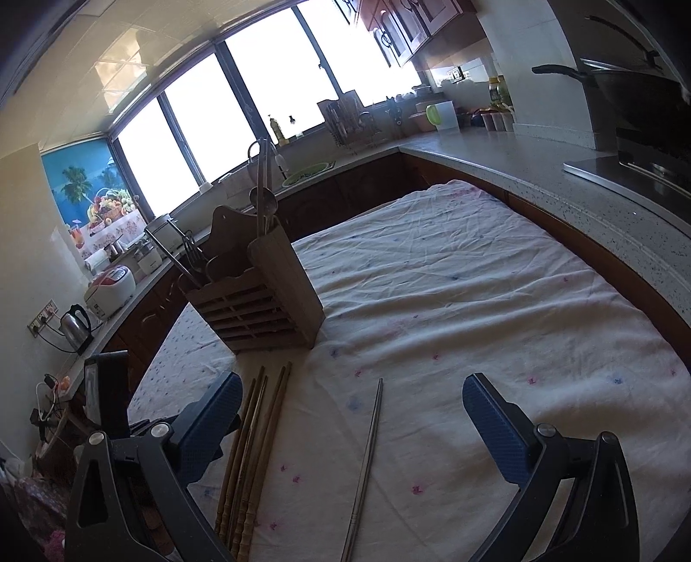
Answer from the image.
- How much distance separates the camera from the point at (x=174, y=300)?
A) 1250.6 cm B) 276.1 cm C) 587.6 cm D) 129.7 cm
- D
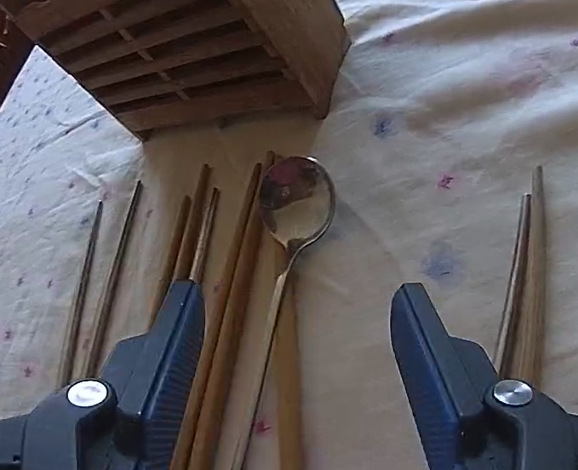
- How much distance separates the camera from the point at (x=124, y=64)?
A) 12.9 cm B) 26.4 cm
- B
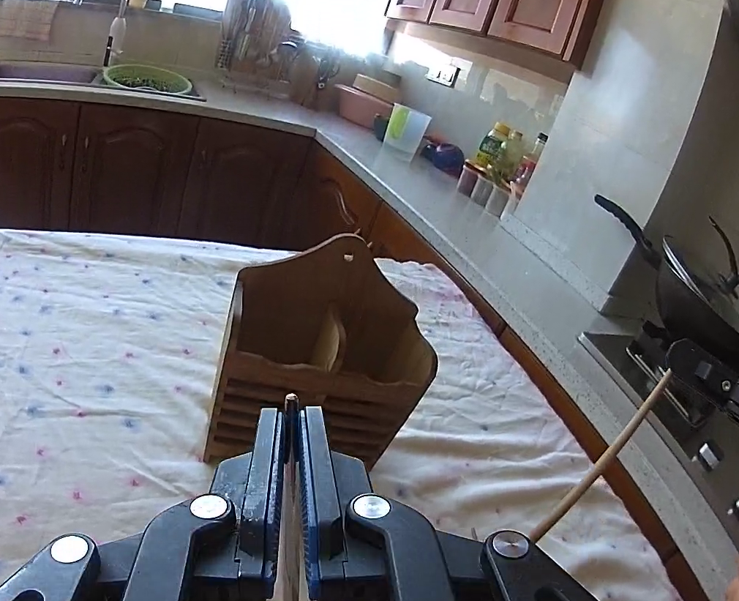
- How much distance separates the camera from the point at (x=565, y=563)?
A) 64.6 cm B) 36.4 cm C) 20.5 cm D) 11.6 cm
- B
